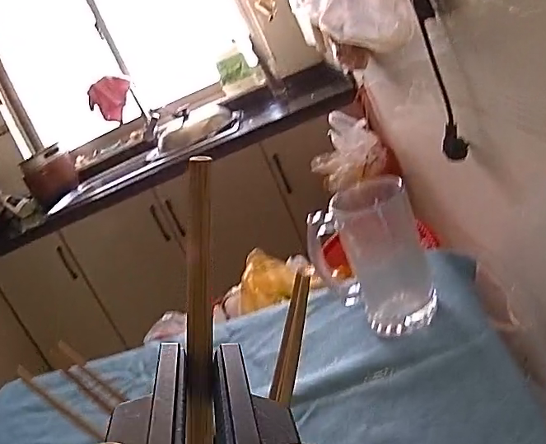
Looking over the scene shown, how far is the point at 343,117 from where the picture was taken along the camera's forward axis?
1262mm

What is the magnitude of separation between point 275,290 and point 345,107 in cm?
71.3

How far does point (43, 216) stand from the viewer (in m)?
1.713

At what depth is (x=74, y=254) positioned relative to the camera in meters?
1.618

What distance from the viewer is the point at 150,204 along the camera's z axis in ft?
5.141

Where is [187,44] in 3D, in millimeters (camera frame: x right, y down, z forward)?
(-336, -734, 1973)

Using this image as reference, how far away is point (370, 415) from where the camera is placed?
428mm

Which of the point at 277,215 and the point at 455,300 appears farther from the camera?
the point at 277,215

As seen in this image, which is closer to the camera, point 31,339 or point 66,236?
point 66,236

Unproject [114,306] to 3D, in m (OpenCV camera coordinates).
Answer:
(-0.549, 0.296, 1.692)

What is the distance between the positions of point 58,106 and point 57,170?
36.6 centimetres

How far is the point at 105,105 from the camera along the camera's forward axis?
178.7 centimetres

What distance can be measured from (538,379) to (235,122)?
4.180 feet

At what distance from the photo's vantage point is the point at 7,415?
0.629m

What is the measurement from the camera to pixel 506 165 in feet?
1.866

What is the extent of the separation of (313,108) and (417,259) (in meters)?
1.038

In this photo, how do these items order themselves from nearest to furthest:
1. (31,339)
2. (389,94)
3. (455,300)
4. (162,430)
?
(162,430), (455,300), (389,94), (31,339)
